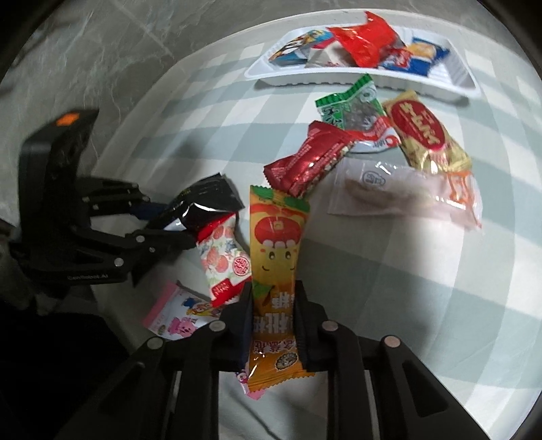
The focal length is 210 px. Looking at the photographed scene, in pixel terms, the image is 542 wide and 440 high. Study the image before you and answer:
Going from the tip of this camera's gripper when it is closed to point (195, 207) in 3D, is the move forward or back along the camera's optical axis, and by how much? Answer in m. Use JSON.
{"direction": "forward", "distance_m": 0.038}

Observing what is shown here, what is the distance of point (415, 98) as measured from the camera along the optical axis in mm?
109

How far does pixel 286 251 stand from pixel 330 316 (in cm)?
5.0

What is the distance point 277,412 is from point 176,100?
534mm

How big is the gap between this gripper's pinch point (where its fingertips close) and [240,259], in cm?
3.3

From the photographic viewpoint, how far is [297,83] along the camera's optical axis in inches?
7.71

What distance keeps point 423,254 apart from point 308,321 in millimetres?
79

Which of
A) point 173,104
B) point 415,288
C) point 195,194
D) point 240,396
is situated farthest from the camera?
point 173,104

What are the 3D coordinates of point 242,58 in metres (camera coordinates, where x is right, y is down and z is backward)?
(-0.057, -0.344, -0.301)

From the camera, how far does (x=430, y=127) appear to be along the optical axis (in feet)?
0.33

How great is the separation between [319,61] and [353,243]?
7.63 inches

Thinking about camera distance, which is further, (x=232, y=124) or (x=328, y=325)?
(x=232, y=124)

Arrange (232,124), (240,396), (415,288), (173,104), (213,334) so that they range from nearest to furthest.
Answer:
(213,334) → (415,288) → (240,396) → (232,124) → (173,104)

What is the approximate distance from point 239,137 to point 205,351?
0.656 ft

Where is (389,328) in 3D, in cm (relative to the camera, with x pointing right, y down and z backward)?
(6.6, 5.3, -9.5)

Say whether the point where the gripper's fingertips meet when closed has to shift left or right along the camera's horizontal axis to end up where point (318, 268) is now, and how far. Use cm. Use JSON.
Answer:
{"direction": "right", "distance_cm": 2.8}

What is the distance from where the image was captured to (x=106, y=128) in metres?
0.34

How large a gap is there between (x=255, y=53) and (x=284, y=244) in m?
0.39

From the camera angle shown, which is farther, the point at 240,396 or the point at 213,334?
the point at 240,396

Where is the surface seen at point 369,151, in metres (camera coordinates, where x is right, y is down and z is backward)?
(0.071, -0.060, -0.133)

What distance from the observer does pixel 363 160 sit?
13.3 centimetres

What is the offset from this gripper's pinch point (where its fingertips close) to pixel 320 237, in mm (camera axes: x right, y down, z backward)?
(30, -33, -2)

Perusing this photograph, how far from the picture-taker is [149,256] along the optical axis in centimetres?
15.9

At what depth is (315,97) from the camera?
17.9cm

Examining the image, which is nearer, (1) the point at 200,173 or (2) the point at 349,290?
(2) the point at 349,290

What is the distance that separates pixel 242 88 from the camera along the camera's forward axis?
249 millimetres

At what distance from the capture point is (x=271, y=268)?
103 mm
